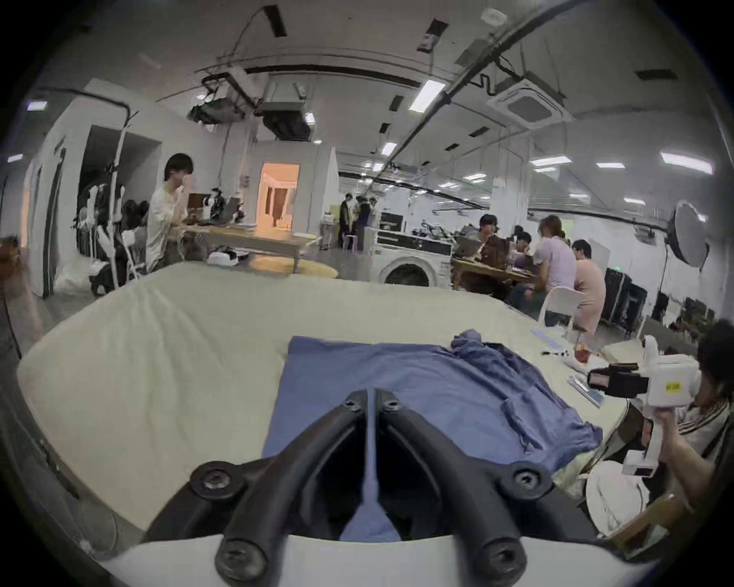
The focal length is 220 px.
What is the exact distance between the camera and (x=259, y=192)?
17.366 feet

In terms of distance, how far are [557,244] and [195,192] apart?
635.1 centimetres

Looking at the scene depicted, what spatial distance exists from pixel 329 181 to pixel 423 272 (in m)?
5.62

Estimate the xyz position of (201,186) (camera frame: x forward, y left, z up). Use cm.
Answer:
(387.0, 404.3, 262.5)

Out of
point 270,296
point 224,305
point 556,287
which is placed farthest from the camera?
point 556,287

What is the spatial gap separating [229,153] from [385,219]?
18.171 feet

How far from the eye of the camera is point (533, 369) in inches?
18.19

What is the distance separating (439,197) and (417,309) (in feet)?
27.02

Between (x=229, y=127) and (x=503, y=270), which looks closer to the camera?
(x=503, y=270)

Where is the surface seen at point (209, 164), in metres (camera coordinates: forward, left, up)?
(3.884, 3.975, 3.280)

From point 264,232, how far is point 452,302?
46.51 inches

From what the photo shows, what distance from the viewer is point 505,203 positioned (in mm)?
5452

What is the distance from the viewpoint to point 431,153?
7417 mm

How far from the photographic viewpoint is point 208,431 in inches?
8.56

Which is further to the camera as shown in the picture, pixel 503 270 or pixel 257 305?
pixel 503 270

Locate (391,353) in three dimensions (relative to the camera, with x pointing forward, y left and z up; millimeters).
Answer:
(503, -57, -140)

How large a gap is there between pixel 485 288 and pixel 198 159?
6270mm

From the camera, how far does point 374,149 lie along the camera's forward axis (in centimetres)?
703.4

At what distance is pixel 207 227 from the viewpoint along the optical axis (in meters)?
1.09

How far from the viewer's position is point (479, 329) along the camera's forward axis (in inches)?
29.19

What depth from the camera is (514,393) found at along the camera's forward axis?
38.8cm

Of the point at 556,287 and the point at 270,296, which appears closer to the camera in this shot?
the point at 270,296

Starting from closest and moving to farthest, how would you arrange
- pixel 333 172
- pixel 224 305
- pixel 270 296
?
pixel 224 305, pixel 270 296, pixel 333 172
